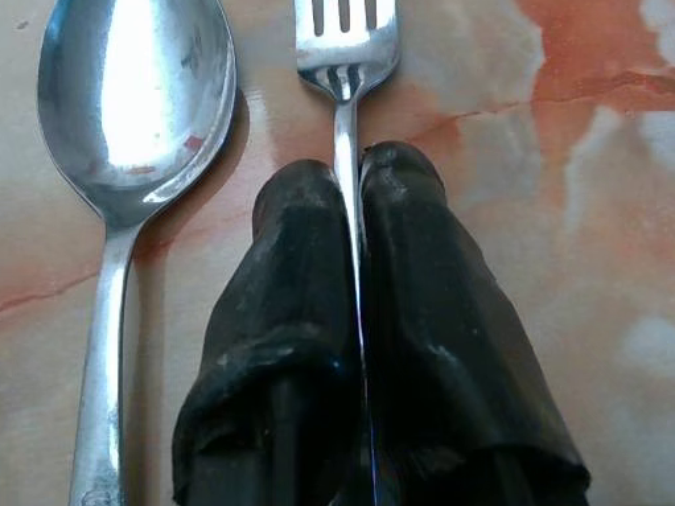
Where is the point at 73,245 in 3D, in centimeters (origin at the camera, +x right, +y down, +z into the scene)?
(-5.0, -0.1, 9.7)

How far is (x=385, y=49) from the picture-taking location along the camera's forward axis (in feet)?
0.387

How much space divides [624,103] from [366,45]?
58mm

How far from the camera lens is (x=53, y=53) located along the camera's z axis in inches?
4.15

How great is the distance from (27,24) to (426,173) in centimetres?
10.0

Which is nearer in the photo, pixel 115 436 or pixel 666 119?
pixel 115 436

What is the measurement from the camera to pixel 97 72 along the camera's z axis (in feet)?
0.340

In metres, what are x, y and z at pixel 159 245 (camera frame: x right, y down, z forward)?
(-0.034, -0.001, 0.098)

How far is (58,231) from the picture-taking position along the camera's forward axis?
0.098 metres

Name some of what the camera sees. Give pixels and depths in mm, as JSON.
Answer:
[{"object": "fork", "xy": [348, 49], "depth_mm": 118}, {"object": "spoon", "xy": [132, 66], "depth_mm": 104}]

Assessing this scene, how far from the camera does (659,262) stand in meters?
0.097

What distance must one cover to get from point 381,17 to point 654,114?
2.51 inches

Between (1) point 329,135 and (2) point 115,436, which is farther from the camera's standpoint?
(1) point 329,135

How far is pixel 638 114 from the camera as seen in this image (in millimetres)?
110

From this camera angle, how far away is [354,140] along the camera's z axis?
0.360 feet

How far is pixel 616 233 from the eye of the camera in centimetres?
9.9
